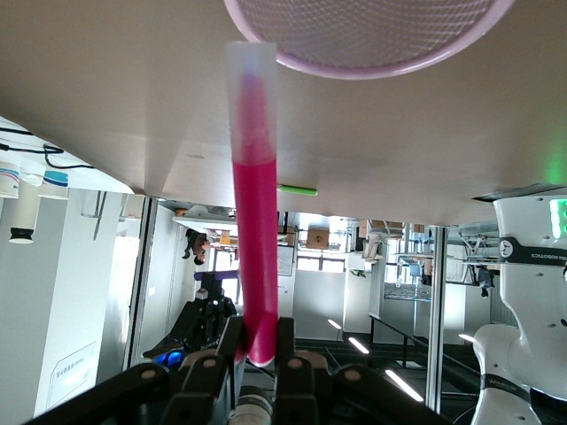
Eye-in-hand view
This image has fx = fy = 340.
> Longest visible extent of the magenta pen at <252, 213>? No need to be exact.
124mm.
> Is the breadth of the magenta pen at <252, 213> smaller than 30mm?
Yep.
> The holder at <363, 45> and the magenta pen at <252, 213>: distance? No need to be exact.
94mm.
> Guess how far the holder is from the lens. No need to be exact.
153mm.
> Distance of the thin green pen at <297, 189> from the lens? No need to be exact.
853mm.
